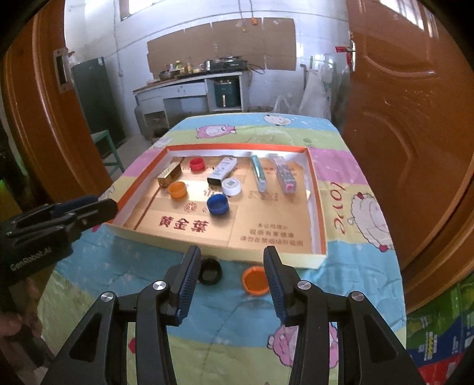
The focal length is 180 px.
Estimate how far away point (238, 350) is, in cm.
13.2
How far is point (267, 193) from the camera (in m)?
0.28
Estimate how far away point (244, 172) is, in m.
0.33
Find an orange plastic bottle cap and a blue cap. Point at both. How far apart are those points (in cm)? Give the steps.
Orange plastic bottle cap: at (254, 280), depth ≈ 18.0 cm
Blue cap: at (218, 203), depth ≈ 26.5 cm
Offset in the image plane ≈ 9.1 cm
Depth offset = 26.5 − 18.0 = 8.5 cm
Total distance = √(offset in the image plane² + depth offset²) = √(9.1² + 8.5²) = 12.5 cm
